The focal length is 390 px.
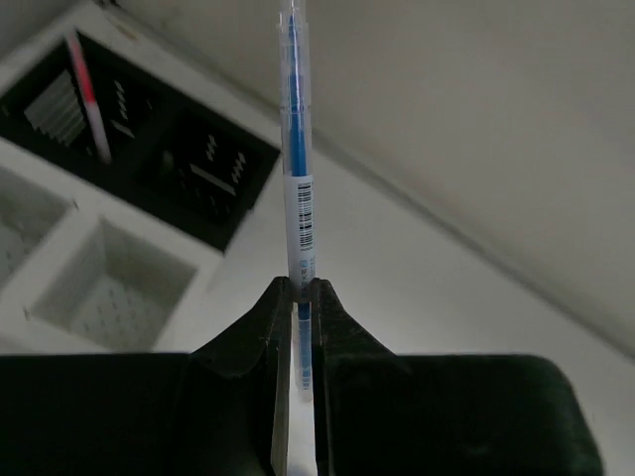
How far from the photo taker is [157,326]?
1.169 feet

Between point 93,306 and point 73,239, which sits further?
point 93,306

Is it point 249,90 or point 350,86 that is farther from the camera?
point 249,90

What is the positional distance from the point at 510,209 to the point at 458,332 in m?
0.168

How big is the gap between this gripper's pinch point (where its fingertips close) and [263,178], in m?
0.182

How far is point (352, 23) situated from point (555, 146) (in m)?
0.237

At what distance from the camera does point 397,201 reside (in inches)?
20.47

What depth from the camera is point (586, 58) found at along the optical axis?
31.2 centimetres

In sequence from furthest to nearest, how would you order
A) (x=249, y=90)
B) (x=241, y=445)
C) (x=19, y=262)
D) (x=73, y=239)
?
1. (x=249, y=90)
2. (x=19, y=262)
3. (x=73, y=239)
4. (x=241, y=445)

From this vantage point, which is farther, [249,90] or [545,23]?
[249,90]

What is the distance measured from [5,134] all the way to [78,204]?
67mm

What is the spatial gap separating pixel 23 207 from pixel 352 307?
0.319m

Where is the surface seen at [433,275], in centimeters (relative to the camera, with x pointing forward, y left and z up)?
(50.2, -14.6, -4.1)

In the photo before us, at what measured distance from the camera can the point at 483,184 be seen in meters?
0.475

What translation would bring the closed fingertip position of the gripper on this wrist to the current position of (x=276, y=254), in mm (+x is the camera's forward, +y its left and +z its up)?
(286, 43, 4)

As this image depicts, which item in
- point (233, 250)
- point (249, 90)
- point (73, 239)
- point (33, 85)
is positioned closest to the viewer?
point (73, 239)

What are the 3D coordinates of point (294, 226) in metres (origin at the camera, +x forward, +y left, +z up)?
(0.131, 0.009, 0.006)

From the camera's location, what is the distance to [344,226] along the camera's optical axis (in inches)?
18.83

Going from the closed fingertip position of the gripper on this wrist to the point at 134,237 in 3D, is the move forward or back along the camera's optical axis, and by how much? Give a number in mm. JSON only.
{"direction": "forward", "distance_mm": 120}

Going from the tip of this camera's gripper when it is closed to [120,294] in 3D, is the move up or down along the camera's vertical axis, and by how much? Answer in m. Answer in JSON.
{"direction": "down", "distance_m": 0.030}

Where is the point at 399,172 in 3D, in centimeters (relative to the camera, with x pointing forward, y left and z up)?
(52.2, -10.6, 9.6)

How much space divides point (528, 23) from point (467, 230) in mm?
287

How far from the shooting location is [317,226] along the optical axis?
18.30 inches

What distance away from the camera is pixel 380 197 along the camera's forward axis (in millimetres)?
511

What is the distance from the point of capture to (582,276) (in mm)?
528

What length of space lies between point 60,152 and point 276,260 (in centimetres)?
22.8

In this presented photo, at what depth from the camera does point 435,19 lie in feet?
1.116
